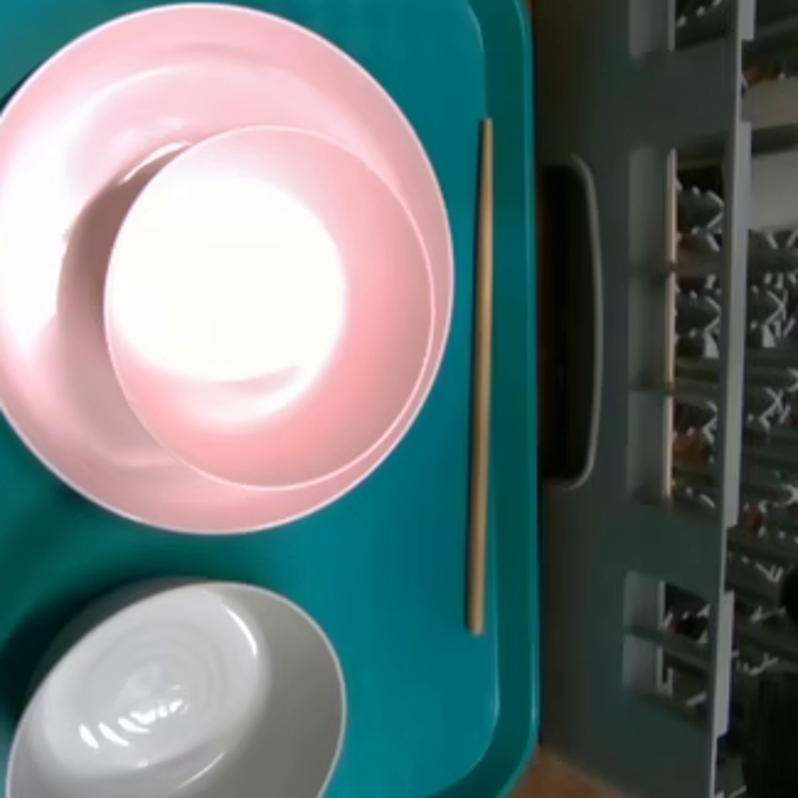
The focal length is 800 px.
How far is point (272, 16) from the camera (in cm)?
28.3
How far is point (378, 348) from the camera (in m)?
0.31
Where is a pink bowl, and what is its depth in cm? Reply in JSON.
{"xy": [269, 296], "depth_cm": 31.0}
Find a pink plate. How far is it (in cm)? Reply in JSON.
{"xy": [185, 72], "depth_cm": 28.0}
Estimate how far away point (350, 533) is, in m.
0.35
